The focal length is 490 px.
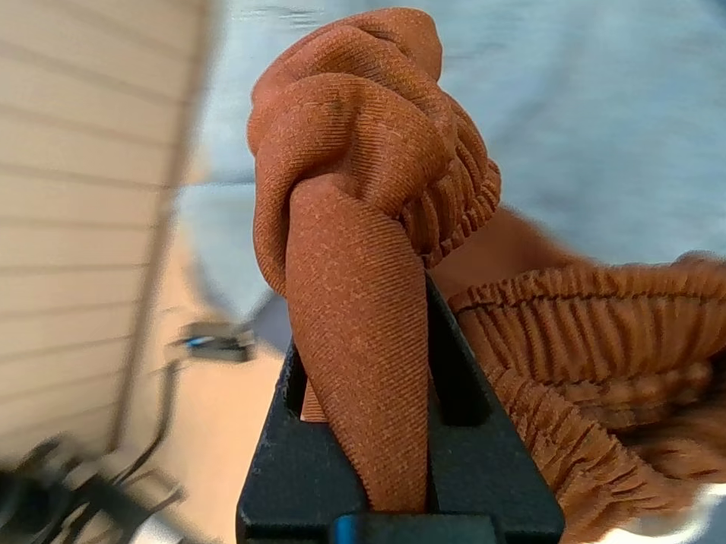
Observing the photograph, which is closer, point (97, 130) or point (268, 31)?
point (268, 31)

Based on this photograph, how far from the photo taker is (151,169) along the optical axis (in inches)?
47.85

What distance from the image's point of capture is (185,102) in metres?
1.172

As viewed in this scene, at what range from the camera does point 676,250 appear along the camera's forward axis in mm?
348

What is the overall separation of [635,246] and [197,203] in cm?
47.1

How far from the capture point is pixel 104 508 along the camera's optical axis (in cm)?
55.5

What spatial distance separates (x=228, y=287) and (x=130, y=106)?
73.4cm

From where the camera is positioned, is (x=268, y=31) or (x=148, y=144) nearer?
(x=268, y=31)

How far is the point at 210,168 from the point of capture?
23.24 inches

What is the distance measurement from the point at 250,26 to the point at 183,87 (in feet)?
2.322

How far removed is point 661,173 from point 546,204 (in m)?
0.078

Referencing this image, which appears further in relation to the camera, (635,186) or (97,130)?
(97,130)

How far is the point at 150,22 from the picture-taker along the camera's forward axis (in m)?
1.011

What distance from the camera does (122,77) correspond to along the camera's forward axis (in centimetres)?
103.1

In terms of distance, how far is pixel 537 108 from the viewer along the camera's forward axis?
0.392 meters

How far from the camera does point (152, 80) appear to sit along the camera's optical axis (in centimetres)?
108.2

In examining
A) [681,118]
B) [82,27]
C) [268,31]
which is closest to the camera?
[681,118]

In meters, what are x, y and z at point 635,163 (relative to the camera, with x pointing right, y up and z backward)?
(0.193, 0.077, -0.360)

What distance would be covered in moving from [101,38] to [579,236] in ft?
3.319

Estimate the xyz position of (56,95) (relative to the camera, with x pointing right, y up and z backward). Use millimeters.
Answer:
(-630, 364, -959)

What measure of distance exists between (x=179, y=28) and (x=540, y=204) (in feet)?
3.257

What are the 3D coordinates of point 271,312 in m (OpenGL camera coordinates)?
(-0.107, -0.047, -0.566)

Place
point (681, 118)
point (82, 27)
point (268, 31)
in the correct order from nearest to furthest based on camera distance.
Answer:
point (681, 118) → point (268, 31) → point (82, 27)
